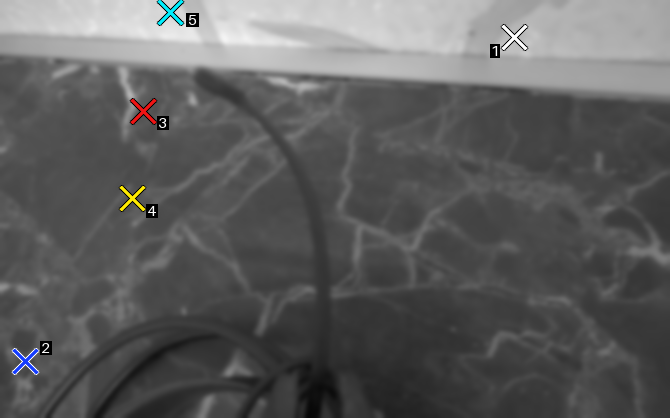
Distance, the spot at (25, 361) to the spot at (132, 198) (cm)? 11.3
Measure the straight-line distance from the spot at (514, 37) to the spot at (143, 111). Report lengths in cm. 26.2
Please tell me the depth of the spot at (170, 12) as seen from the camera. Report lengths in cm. 27.1
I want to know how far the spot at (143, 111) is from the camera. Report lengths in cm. 26.5
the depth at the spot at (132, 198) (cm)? 24.6
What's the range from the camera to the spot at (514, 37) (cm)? 23.4
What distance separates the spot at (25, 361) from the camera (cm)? 22.7
